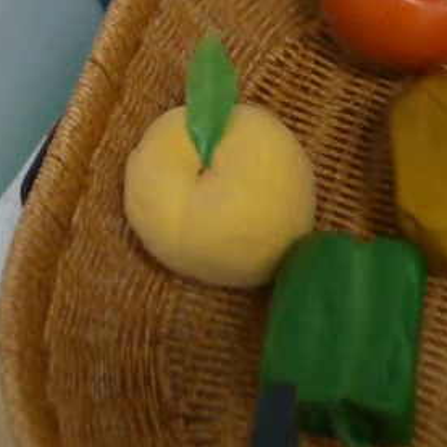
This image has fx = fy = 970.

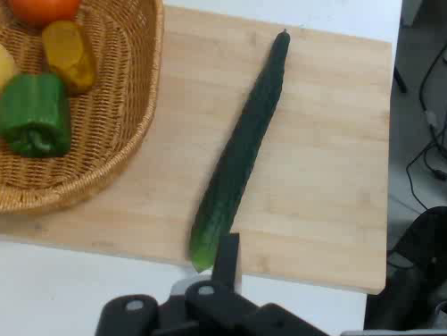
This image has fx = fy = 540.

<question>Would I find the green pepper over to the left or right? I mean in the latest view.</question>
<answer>left</answer>
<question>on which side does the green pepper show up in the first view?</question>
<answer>right</answer>
